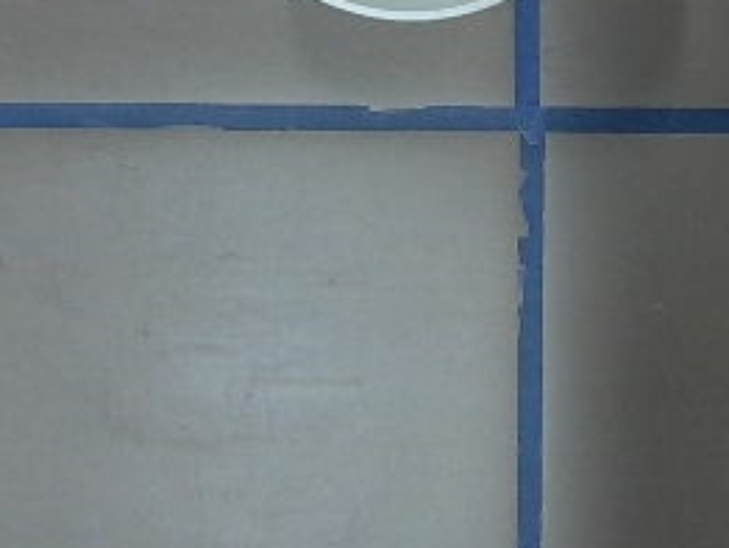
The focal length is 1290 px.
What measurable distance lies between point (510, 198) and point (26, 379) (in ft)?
0.67

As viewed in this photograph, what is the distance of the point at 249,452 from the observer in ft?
1.76

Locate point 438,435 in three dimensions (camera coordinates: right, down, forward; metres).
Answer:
(0.030, 0.064, 0.525)

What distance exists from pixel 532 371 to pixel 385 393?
59 mm

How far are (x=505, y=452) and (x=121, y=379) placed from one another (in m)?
0.15

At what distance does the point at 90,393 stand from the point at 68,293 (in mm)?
41

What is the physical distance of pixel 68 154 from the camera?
0.53m

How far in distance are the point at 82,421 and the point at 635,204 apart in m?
0.24

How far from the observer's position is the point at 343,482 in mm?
533

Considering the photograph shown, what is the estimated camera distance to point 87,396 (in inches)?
21.32

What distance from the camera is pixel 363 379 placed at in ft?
1.72

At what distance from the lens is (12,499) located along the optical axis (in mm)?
553

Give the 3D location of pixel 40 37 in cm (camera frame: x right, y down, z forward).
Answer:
(-12.5, -9.3, 52.1)

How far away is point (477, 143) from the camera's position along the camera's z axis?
0.51m

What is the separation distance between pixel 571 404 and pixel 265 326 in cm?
12.5

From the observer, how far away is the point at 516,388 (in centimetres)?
51.8

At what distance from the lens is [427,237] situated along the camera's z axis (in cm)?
51.3

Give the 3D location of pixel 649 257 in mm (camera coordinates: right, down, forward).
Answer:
(112, -6, 502)
